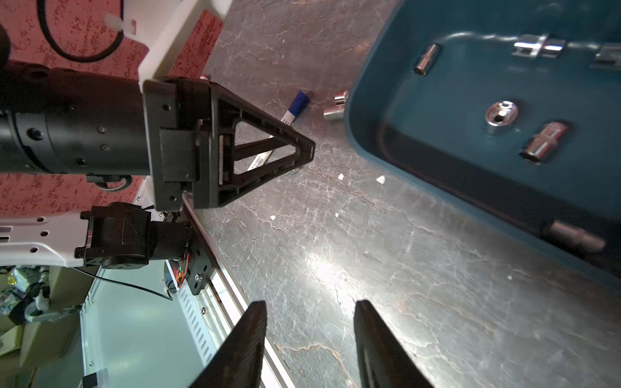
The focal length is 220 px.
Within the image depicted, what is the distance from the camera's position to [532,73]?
0.182 metres

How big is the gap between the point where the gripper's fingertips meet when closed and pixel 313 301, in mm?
178

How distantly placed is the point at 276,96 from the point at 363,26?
0.506ft

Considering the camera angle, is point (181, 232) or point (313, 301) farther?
point (181, 232)

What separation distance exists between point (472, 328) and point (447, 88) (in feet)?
0.666

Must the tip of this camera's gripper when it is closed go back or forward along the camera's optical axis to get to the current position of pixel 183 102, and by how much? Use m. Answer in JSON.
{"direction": "forward", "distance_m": 0.028}

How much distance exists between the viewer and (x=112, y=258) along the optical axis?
0.305 meters

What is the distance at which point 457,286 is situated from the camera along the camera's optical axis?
187 mm

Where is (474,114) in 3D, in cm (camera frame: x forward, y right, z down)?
(20.0, 15.5, -6.5)

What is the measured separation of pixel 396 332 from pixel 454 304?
5.8 cm

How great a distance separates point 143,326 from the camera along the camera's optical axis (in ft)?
1.525

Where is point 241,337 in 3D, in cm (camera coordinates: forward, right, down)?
(7.3, -2.2, 4.6)

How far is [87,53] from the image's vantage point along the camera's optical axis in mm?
441

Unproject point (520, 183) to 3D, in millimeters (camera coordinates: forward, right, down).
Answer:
(174, 172, -6)

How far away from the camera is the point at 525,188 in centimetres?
17.2

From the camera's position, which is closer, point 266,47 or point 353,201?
point 353,201

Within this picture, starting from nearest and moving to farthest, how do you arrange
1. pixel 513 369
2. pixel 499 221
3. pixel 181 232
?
1. pixel 499 221
2. pixel 513 369
3. pixel 181 232

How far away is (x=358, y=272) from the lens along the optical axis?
23.5 centimetres

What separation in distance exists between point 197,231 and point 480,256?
1.370 feet

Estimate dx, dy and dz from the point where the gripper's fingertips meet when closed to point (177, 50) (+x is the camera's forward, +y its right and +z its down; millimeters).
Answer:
(19, -68, -119)

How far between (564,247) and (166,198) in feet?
0.866

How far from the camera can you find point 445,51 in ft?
0.731

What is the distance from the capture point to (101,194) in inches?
22.44

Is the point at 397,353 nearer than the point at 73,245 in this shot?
Yes

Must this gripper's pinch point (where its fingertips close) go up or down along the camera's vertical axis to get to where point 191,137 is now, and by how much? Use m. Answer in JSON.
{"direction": "up", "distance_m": 0.078}

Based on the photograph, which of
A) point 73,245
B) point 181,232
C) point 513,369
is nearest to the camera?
point 513,369

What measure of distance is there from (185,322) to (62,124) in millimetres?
379
